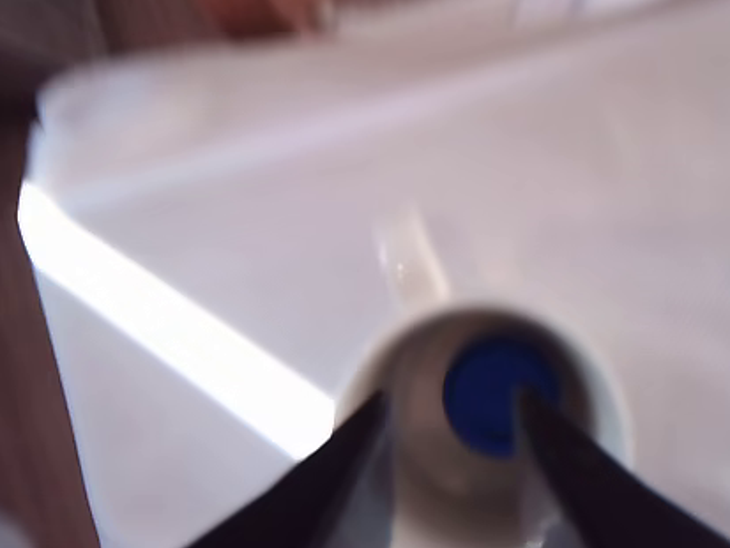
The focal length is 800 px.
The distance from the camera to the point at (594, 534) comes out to 8.5 cm.
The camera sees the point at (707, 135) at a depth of 26.8 cm.
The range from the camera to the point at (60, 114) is 29.7 cm.
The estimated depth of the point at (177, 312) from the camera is 30.0 cm.
